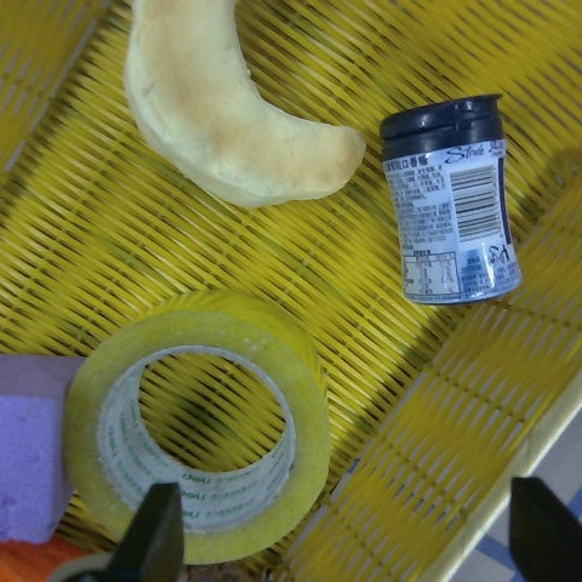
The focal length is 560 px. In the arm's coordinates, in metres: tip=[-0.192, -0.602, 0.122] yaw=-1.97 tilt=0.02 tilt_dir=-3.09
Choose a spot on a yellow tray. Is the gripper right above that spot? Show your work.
Yellow tray: pixel (53, 229)
Spot straight below the gripper: (330, 416)
Error right in the picture: about -0.125 m
Error up in the picture: about 0.078 m
Picture right, in the arm's axes = (cos(yaw), sin(yaw)) = (cos(-1.97), sin(-1.97)) = (-0.389, -0.921)
Picture up, in the arm's axes = (-sin(yaw), cos(yaw)) = (0.921, -0.389)
Move = error right * picture right + error up * picture up = -0.125 * (-0.389, -0.921) + 0.078 * (0.921, -0.389) = (0.120, 0.085) m
Target = tip + move = (-0.192, -0.602) + (0.120, 0.085) = (-0.072, -0.517) m
Length of the move = sqrt(0.120^2 + 0.085^2) = 0.147 m
Lined up (within 0.02 m)? 0.147 >= 0.02, so no
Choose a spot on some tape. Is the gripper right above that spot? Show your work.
Tape: pixel (238, 512)
Spot straight below the gripper: (330, 416)
Error right in the picture: about -0.040 m
Error up in the picture: about -0.044 m
Picture right, in the arm's axes = (cos(yaw), sin(yaw)) = (cos(-1.97), sin(-1.97)) = (-0.389, -0.921)
Picture up, in the arm's axes = (-sin(yaw), cos(yaw)) = (0.921, -0.389)
Move = error right * picture right + error up * picture up = -0.040 * (-0.389, -0.921) + (-0.044) * (0.921, -0.389) = (-0.025, 0.054) m
Target = tip + move = (-0.192, -0.602) + (-0.025, 0.054) = (-0.217, -0.548) m
Length of the move = sqrt((-0.025)^2 + 0.054^2) = 0.060 m
Lined up (within 0.02 m)? 0.060 >= 0.02, so no
